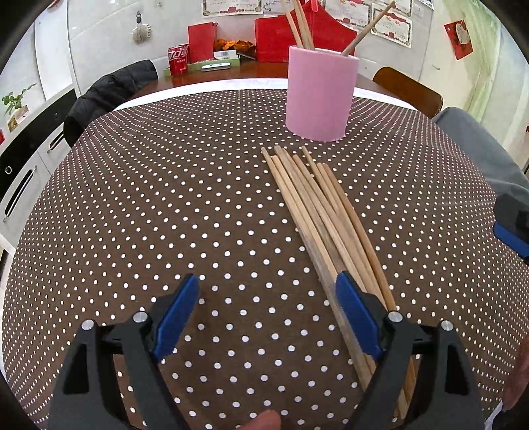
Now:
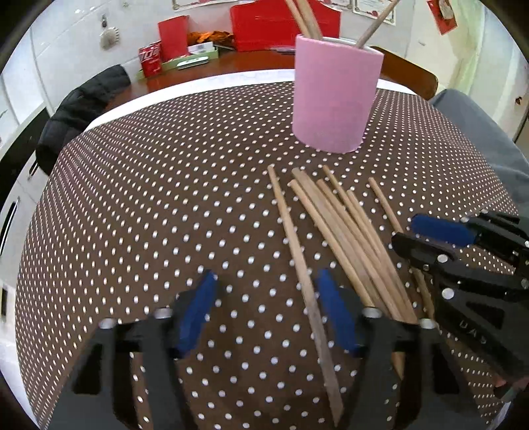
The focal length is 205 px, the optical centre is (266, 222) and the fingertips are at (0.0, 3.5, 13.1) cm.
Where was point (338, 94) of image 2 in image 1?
[322, 94]
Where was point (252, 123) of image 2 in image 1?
[254, 120]
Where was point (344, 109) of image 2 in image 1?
[326, 105]
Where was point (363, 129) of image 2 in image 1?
[345, 125]
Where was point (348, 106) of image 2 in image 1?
[330, 103]
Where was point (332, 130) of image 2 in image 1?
[314, 121]
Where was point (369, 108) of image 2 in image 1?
[353, 109]
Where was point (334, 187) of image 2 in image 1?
[308, 162]
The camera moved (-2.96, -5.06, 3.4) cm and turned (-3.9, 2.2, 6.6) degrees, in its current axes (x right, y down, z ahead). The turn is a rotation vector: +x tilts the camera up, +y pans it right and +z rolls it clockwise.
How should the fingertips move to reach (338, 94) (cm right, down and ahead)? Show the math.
Match in image 1: (322, 94)
Lens distortion: too large to triangulate
Depth by eye ≈ 13.9 cm
Right of the camera ≈ 6.0 cm
Down from the camera ≈ -10.6 cm
From the fingertips = (right, down, depth) - fingertips = (6.0, -10.6, 13.9) - (0.0, 3.5, 13.1) = (6.0, -14.1, 0.8) cm
If I closed now, would that point be between the fingertips? no
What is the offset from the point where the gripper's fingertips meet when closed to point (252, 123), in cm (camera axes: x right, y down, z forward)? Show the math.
Match in image 1: (254, 120)
Lens distortion: too large to triangulate
Depth by eye ≈ 22.2 cm
Right of the camera ≈ -1.7 cm
Down from the camera ≈ -11.7 cm
From the fingertips = (right, down, depth) - fingertips = (-1.7, -11.7, 22.2) - (0.0, 3.5, 13.1) = (-1.7, -15.2, 9.1) cm
If I closed now, would that point be between the fingertips? no
